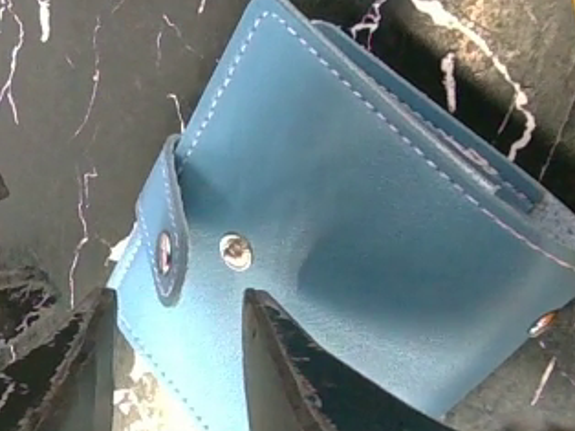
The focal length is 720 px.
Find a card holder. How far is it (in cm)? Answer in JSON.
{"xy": [319, 186], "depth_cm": 13.8}
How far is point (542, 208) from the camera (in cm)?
12.9
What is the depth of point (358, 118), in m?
0.13
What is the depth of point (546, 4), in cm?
12.3
